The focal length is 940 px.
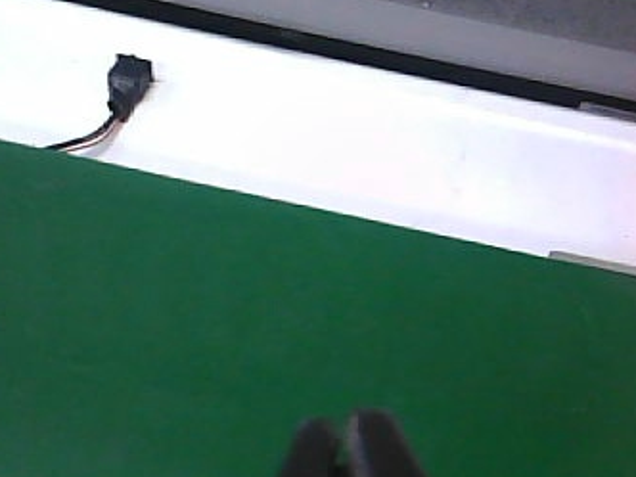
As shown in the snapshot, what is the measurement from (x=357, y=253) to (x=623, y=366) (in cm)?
11.3

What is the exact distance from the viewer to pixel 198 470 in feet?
1.070

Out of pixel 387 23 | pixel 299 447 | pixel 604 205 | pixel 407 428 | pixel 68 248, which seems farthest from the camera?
pixel 387 23

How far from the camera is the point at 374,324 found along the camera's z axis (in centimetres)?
36.7

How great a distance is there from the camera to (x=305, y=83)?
552mm

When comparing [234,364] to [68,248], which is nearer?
[234,364]

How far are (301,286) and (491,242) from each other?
14.6 centimetres

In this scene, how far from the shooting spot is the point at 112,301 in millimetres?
366

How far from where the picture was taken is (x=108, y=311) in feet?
1.189

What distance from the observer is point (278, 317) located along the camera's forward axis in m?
0.366

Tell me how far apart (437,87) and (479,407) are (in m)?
0.258

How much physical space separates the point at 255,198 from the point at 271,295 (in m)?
0.049

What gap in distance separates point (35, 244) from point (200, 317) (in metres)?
0.074

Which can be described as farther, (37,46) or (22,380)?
(37,46)

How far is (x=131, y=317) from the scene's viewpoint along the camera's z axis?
36.2 cm

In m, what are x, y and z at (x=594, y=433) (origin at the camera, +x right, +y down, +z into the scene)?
(0.101, 0.071, 0.345)

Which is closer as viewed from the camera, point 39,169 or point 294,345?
point 294,345

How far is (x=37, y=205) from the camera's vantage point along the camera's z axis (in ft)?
1.281

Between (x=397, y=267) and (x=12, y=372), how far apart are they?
152 mm

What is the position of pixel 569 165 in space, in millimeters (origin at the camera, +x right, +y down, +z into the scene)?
(140, -41, 523)

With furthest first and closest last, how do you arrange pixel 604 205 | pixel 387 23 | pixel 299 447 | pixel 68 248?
pixel 387 23 → pixel 604 205 → pixel 68 248 → pixel 299 447

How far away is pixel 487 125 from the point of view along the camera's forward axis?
539mm

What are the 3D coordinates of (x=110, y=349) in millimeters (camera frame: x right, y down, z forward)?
(-77, 41, 353)
